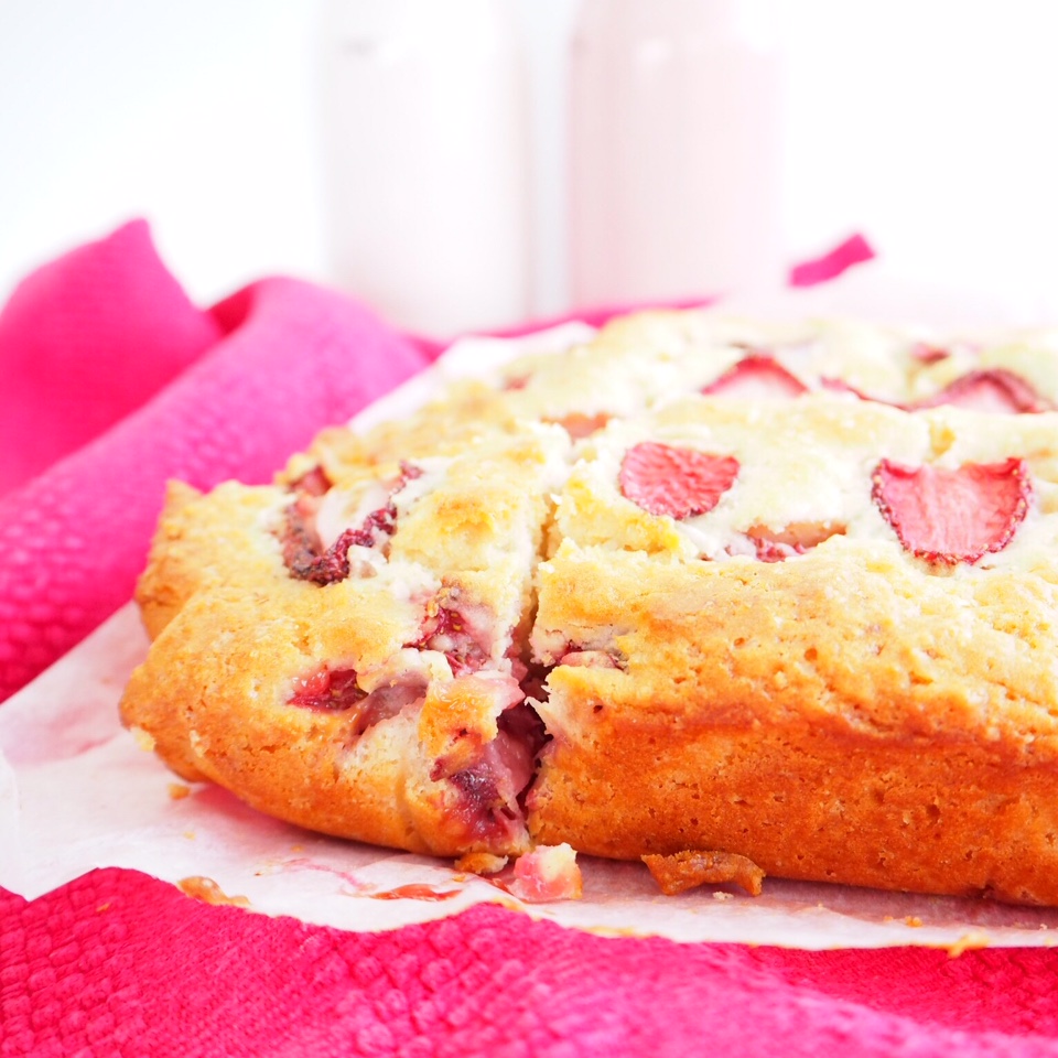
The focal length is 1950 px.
distance from camera to the cake crumb at (704, 871) (cm)?
28.3
What depth does the camera see the spot at (367, 567) at (cm)?
30.2
does the spot at (629, 466) sit further than 20 centimeters away from the lens
yes
So how far is the cake crumb at (704, 871) from the spot at (524, 678) (cm)?
4.0
Tell me how far into the scene the spot at (846, 476) sits, measured from the camera. Give it in cm.
31.5
Estimate how far from the lens the spot at (524, 678) is. Give it in cm.
29.4
Please compute the straight-line distance between the spot at (367, 567) and the spot at (846, 476). Give it in cm.
7.8
